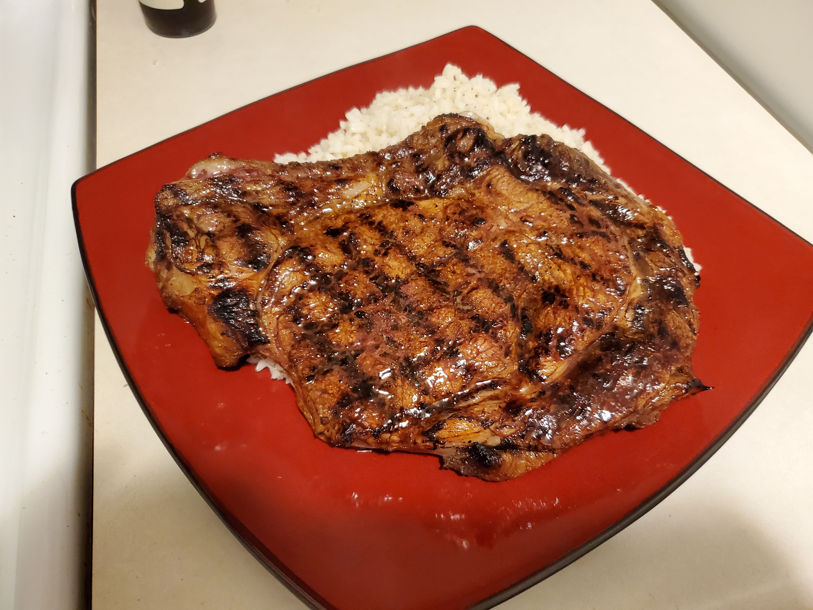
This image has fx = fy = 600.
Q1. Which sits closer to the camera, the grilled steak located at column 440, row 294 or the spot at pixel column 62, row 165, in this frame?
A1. The grilled steak located at column 440, row 294.

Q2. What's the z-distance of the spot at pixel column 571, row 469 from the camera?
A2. 239 millimetres.

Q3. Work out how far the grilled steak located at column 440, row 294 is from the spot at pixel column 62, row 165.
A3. 246 millimetres.

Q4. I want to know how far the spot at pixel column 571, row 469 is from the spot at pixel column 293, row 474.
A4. 110 millimetres.

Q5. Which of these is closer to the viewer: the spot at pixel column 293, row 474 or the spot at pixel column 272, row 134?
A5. The spot at pixel column 293, row 474.

